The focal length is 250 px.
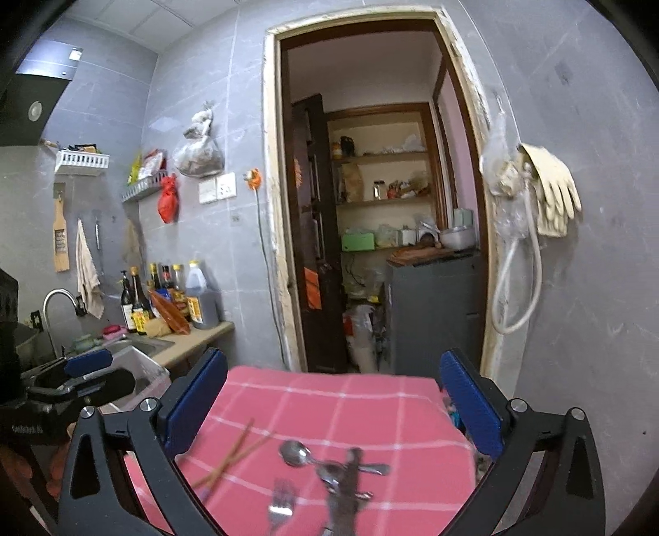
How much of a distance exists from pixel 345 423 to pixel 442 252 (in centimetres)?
100.9

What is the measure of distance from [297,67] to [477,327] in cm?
215.2

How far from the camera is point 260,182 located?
30.81 inches

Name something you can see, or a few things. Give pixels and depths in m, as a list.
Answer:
- chopsticks [235, 458]: 0.283 m

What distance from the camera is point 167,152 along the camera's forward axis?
85.2cm

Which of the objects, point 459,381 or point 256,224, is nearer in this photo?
point 459,381

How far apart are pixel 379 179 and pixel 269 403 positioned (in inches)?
77.63

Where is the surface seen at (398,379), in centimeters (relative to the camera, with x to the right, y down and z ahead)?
(12.6, 19.1, 43.8)

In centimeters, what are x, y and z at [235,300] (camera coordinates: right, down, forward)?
(-35.0, 8.1, 88.4)

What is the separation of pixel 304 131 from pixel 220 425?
1.69m

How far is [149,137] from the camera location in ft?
2.83

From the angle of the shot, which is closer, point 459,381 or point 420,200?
point 459,381

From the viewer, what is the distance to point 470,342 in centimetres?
108.2

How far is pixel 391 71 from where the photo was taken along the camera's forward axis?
1502mm

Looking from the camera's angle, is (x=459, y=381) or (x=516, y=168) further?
(x=516, y=168)

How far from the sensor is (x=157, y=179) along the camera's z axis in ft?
2.67

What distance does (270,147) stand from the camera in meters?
0.76

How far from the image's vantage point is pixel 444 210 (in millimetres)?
1745
